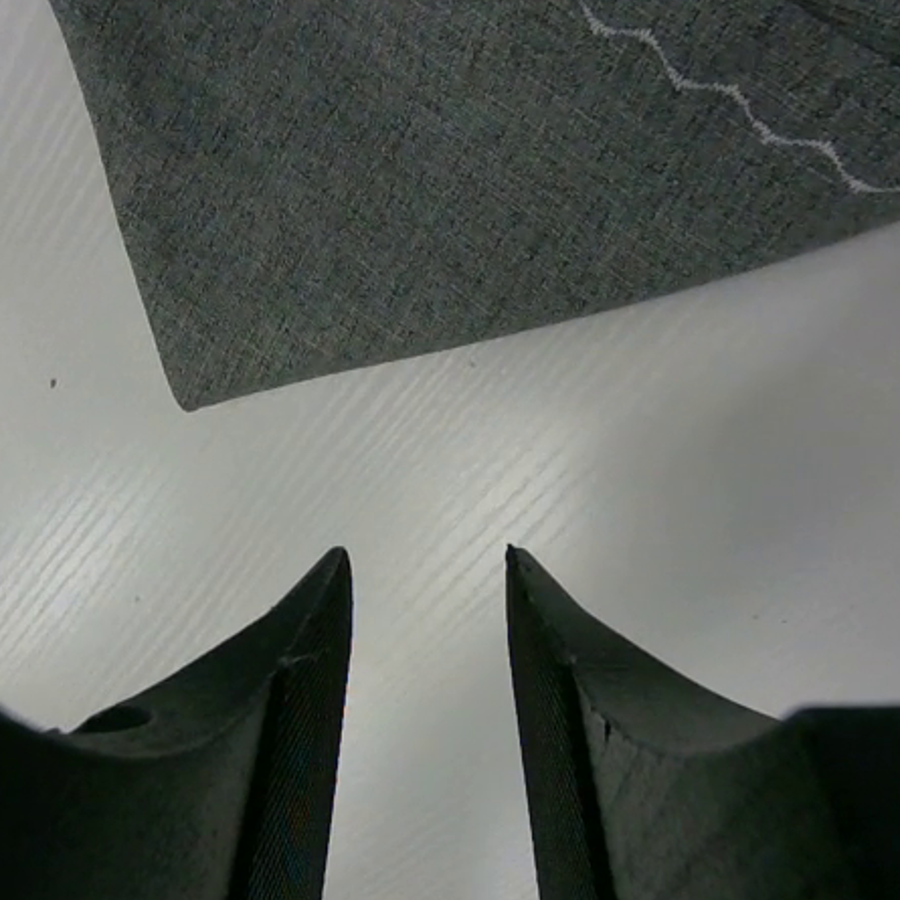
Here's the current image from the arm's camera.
Is the dark grey woven cloth napkin @ x=373, y=162 left or right of the robot hand?
Left

How far forward along the gripper's pointing direction does the dark grey woven cloth napkin @ x=373, y=162 sit relative to the gripper's fingertips?
About 11.3 cm

